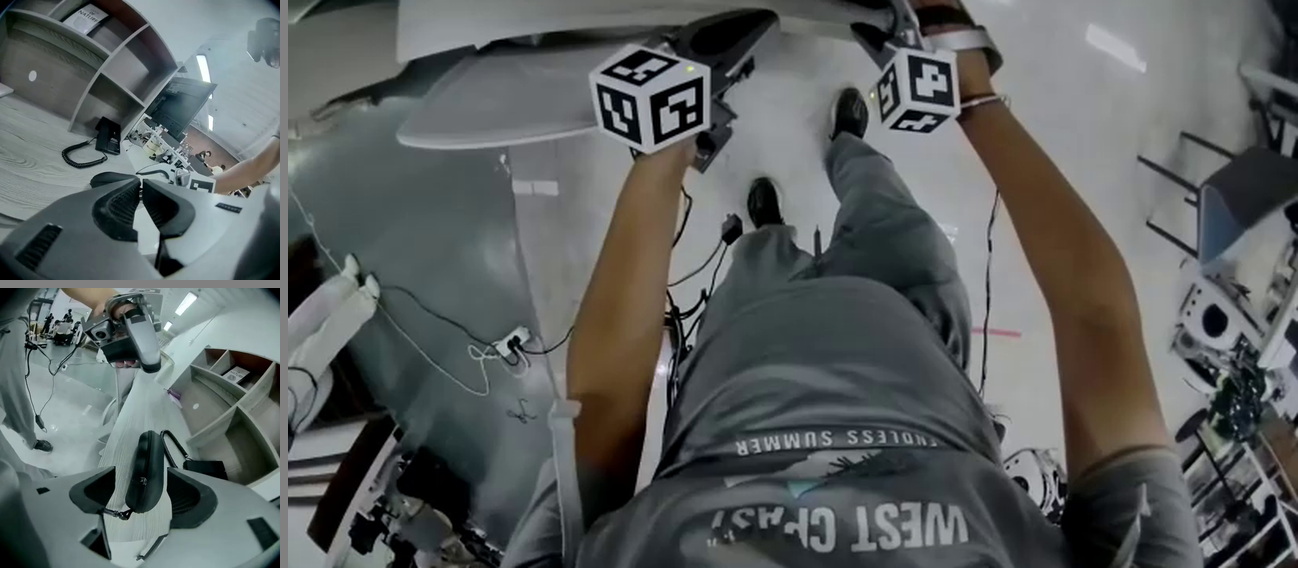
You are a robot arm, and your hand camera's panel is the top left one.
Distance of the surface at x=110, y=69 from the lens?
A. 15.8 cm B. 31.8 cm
B
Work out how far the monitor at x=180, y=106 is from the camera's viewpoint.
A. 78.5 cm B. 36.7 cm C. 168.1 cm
A
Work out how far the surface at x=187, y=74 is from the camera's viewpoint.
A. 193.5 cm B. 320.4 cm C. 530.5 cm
A
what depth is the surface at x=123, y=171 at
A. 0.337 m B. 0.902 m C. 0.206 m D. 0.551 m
A
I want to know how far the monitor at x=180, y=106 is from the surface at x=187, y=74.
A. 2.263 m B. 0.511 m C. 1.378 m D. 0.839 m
A
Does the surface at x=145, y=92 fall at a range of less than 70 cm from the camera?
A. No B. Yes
B
